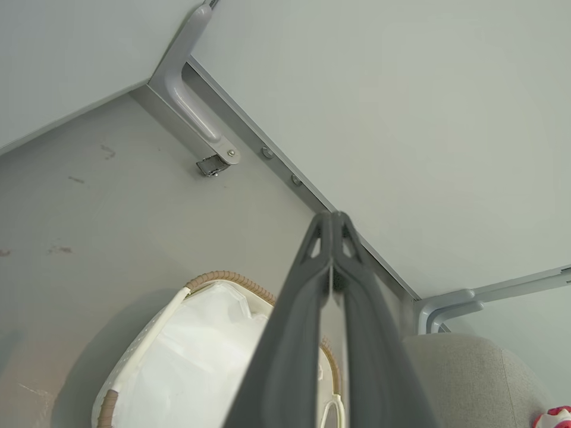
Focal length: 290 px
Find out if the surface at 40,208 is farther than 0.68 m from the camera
no
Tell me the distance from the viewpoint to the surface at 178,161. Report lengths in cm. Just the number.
60.2
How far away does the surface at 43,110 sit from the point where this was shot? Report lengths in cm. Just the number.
35.9
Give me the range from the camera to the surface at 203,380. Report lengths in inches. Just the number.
16.5
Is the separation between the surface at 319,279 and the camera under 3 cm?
no
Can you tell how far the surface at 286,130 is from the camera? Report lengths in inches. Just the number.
25.8
